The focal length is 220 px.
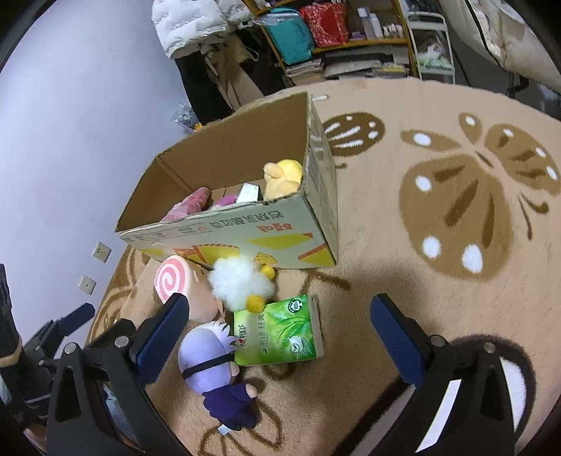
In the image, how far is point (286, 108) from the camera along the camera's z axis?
0.673 ft

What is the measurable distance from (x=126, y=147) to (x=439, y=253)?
1.292 meters

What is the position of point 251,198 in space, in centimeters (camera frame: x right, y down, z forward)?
(-2.7, -3.2, 19.8)

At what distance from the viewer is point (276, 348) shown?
152 mm

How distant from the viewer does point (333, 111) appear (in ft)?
1.107

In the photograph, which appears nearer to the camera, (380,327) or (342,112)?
(380,327)

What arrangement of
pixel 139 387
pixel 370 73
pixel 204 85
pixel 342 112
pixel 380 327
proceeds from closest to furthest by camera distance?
pixel 139 387 → pixel 380 327 → pixel 342 112 → pixel 370 73 → pixel 204 85

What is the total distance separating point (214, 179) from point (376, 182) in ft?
0.769

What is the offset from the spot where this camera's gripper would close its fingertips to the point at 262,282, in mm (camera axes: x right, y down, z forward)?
(-17, 9, 65)

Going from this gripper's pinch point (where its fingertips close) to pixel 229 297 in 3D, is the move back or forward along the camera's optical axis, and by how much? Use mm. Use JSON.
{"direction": "forward", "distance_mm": 52}

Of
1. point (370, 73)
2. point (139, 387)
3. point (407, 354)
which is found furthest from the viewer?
point (370, 73)

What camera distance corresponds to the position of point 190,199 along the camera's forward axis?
296 millimetres

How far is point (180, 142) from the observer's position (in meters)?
0.259

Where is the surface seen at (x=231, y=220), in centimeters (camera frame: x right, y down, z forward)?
(-3.4, -0.9, 14.8)

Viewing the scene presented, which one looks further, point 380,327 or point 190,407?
point 190,407

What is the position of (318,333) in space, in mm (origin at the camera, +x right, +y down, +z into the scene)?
(31, 80, 159)

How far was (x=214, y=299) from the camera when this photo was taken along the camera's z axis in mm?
210

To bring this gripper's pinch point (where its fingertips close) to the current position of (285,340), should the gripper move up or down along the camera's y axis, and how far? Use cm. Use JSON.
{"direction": "down", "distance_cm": 4.7}

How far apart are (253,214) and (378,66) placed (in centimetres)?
114.1

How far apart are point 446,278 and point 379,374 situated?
0.332ft

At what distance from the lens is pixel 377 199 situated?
0.219 m

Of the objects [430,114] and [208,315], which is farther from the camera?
[430,114]

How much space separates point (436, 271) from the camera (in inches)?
6.13

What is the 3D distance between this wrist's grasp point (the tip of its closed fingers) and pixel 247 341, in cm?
7.2

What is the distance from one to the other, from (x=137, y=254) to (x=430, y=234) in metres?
0.487

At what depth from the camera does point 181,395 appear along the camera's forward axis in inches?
7.09

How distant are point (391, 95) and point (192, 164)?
0.385 m
